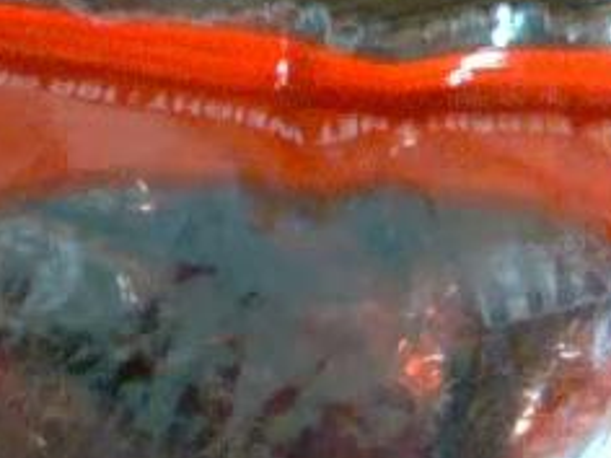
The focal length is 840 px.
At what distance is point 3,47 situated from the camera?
9.2 centimetres

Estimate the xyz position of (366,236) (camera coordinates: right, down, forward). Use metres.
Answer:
(0.006, 0.001, 0.091)

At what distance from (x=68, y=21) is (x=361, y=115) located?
3.4 centimetres

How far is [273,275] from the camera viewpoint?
85 mm

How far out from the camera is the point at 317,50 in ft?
0.32

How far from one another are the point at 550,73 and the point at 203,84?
0.04 metres

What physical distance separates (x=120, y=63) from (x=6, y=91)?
0.043ft

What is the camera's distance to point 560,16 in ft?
0.35

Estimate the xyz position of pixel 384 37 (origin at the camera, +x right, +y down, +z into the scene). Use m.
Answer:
(0.009, -0.023, 0.104)

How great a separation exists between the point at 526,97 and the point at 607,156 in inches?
0.48

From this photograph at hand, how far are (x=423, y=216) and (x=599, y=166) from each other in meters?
0.02

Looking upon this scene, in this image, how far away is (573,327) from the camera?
0.09 metres

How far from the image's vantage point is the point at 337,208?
0.09 metres

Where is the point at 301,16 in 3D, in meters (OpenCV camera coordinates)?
(-0.001, -0.026, 0.104)

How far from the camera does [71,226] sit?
0.09 metres

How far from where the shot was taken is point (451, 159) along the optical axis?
0.322 feet

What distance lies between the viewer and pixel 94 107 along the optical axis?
0.306 ft
